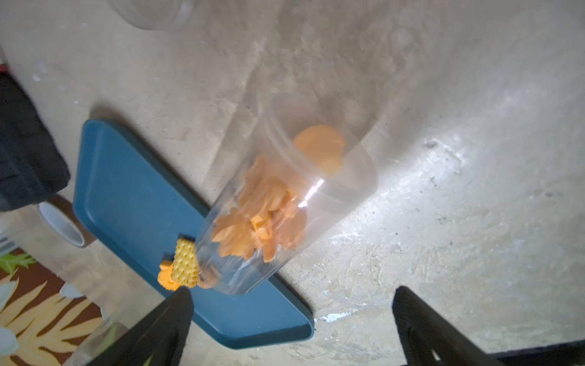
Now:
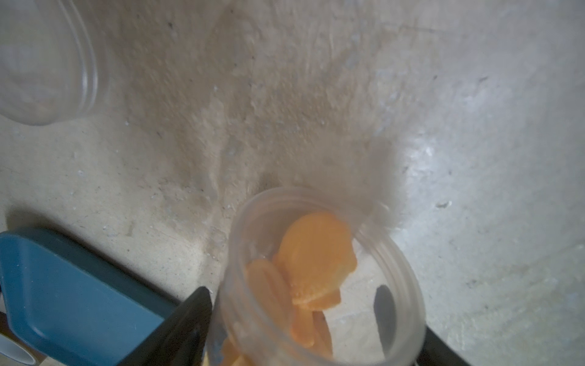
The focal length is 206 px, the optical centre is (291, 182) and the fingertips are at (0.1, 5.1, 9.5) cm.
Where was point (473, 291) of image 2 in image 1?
[442, 227]
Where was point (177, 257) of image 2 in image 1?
[216, 165]
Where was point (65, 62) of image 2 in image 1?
out of view
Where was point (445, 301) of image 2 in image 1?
[419, 233]
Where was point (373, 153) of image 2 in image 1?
[384, 93]
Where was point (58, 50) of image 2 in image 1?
out of view
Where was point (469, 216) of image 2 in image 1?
[449, 158]
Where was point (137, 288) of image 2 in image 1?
[181, 185]
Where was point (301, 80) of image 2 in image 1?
[342, 24]
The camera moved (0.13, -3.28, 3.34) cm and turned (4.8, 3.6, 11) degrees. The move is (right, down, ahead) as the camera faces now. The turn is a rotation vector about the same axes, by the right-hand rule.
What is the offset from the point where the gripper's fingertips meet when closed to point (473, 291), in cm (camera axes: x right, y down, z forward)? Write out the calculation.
In image 1: (442, 227)
Lens distortion: small
With the camera's turn undone = (442, 227) rotated by (-4.8, -3.6, -11) degrees = (432, 215)
Parallax in y = 215 - 291 = -76 px
Pixels from centre = 215 - 182 = 33 px
Depth = (focal length × move down - pixels from centre × move ahead) / parallax = (206 × (-3.28) - 33 × 3.34) / (-76) = (-675.68 - 110.22) / (-76) = -785.9 / (-76) = 10.3 cm
Right of the camera ≈ 9.2 cm
Down from the camera ≈ 5.1 cm
Offset = (right, down, depth) - fingertips = (9.2, 5.1, 10.3) - (0.1, 5.1, 9.5) = (9.1, 0.0, 0.8) cm
Between the fingers? no
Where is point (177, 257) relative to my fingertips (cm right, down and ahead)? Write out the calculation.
In image 1: (216, 165)
Lens distortion: small, but non-square pixels can throw off triangulation
Depth by eye ≈ 13.8 cm
Right of the camera ≈ -7.7 cm
Down from the camera ≈ 4.7 cm
Offset = (right, down, depth) - fingertips = (-7.7, 4.7, 13.8) - (0.1, 5.1, 9.5) = (-7.8, -0.4, 4.3) cm
Between the fingers? no
